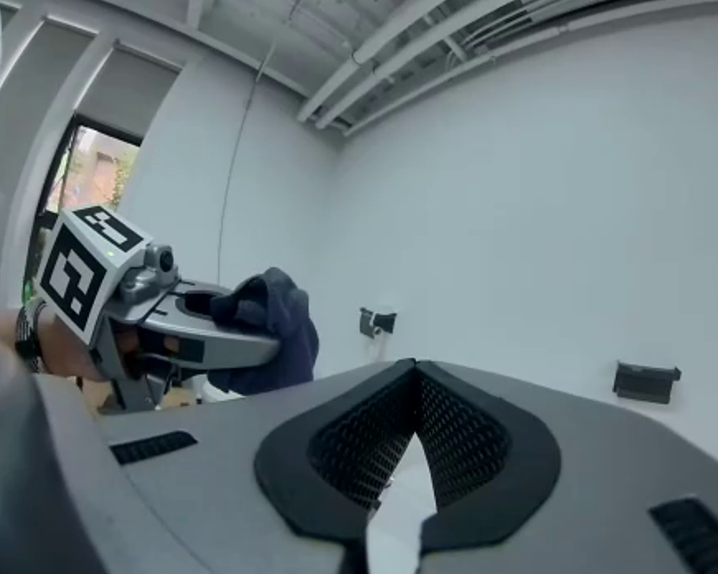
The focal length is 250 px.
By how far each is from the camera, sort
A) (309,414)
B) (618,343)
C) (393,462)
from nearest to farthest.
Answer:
(309,414)
(393,462)
(618,343)

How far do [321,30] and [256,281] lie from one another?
1994 mm

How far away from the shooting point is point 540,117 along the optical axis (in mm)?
673

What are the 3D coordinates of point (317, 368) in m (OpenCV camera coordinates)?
(-0.300, 0.580, 1.815)

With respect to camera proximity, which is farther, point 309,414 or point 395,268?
point 395,268

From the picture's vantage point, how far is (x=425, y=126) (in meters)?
1.239

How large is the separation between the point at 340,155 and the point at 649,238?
2.258m

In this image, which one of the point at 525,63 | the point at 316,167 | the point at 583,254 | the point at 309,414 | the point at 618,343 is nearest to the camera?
the point at 309,414

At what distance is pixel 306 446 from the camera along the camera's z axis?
2.51 inches

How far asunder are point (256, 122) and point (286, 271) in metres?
1.212

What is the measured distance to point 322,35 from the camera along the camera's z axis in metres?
1.229

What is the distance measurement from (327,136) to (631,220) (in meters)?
2.291

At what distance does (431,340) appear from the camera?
1.037 m

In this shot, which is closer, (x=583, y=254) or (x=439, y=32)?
(x=583, y=254)

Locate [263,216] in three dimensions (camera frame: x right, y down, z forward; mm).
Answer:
(-753, -516, 1878)

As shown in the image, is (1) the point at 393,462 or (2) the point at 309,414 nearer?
(2) the point at 309,414

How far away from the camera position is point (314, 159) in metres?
2.016

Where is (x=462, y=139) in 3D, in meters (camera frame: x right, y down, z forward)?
(0.490, -0.722, 1.004)

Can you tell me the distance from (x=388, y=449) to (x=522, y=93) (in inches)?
52.01

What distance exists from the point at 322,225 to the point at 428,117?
1.230 metres

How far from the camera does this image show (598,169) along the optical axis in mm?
511

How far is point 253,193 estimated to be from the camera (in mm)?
1812

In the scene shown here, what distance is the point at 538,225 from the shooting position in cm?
69.2
